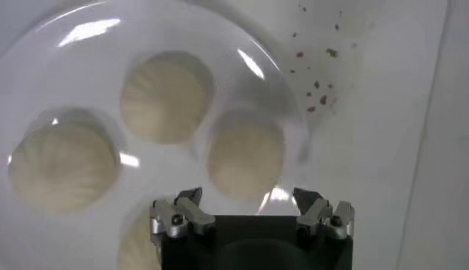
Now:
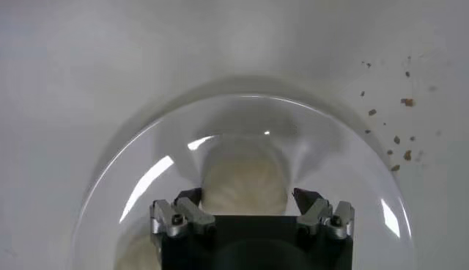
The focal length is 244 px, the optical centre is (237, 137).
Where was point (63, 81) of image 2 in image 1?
out of view
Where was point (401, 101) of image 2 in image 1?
[327, 51]
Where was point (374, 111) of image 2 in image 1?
[302, 53]
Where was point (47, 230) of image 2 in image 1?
out of view
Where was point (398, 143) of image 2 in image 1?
[317, 87]
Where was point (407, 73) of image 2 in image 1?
[336, 26]
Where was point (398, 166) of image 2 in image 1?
[313, 107]
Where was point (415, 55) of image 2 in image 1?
[347, 11]
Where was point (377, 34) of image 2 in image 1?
out of view
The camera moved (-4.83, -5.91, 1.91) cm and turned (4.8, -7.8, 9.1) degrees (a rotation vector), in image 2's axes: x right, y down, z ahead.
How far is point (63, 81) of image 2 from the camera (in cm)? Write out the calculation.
Match in image 1: out of view, so can't triangulate
Depth by eye ≈ 23.1 cm
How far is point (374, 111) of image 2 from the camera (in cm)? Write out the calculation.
Match in image 1: (302, 53)
Lens distortion: small
Without the rotation = (302, 53) rotated by (-4.8, 7.8, -9.1) degrees = (324, 60)
Disparity in y = 60 − 111 = -51 px
Pixels from centre = 60 − 137 = -77 px
Depth = (focal length × move down − pixels from centre × move ahead) ÷ disparity = (244 × (-5.91) − (-77) × 1.91) ÷ (-51) = (-1442.04 − (-147.07)) ÷ (-51) = -1294.97 ÷ (-51) = 25.4 cm
